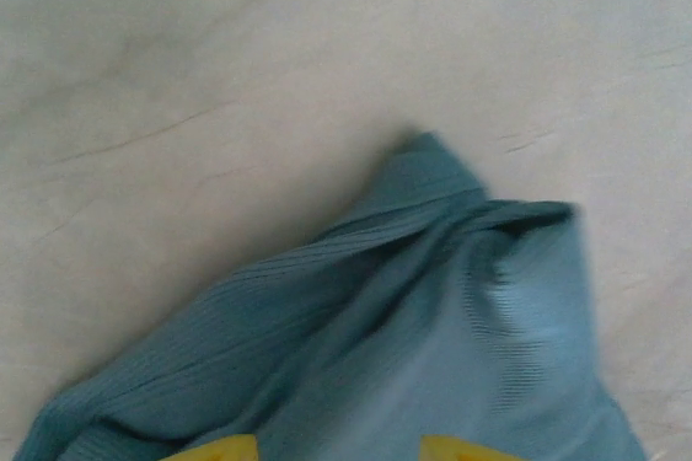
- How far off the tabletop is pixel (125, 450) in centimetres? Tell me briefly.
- Relative to the tabletop, the height of pixel (125, 450) is 1.7 centimetres.
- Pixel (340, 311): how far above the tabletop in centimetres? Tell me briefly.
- Measured up from the tabletop, pixel (340, 311) is at 1.7 centimetres.
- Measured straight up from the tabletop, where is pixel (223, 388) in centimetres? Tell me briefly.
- Measured up from the tabletop, pixel (223, 388) is at 1.5 centimetres.
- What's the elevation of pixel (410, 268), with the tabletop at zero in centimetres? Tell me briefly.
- Pixel (410, 268) is 2.1 centimetres above the tabletop.
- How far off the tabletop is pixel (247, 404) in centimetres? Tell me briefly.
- Relative to the tabletop, the height of pixel (247, 404) is 1.9 centimetres.
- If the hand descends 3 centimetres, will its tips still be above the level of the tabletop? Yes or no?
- yes
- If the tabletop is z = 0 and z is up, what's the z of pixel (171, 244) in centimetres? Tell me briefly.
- Measured up from the tabletop, pixel (171, 244) is at 0.0 centimetres.
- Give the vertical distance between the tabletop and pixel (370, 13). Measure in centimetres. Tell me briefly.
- Relative to the tabletop, the height of pixel (370, 13) is 0.0 centimetres.
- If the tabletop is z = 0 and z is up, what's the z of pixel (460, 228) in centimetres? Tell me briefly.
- Measured up from the tabletop, pixel (460, 228) is at 2.0 centimetres.
